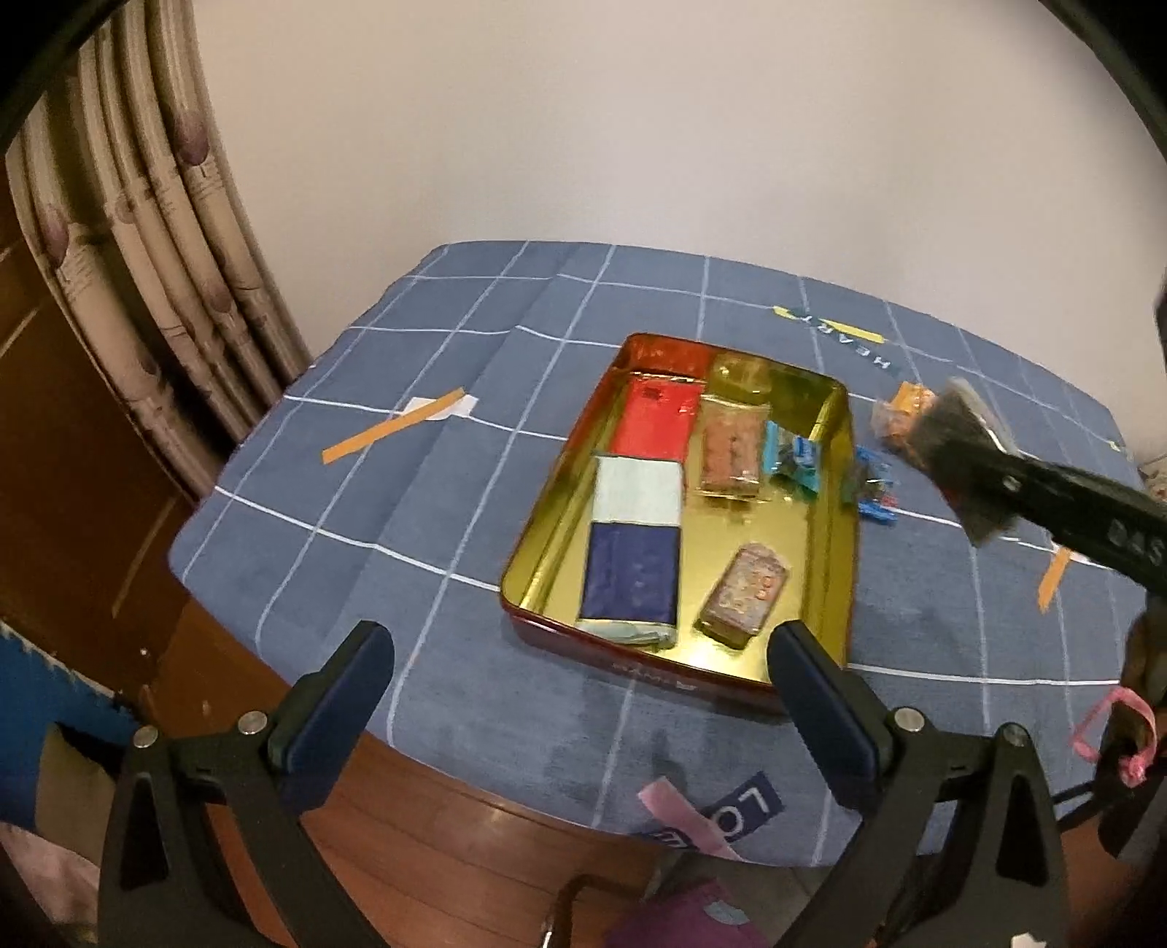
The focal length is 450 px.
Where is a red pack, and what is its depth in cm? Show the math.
Position in the image: (651, 421)
Opposite edges: (623, 410), (692, 427)
Apparent span = √((692 - 623)² + (427 - 410)²) = 71 px
Physical span ≈ 5.2 cm
Distance = focal length · physical span / apparent span = 450 · 5.2 / 71 = 33.0 cm
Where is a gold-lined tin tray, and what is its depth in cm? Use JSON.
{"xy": [834, 553], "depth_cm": 25.1}
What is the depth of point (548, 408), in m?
0.357
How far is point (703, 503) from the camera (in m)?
0.295
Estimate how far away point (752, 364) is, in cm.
31.6
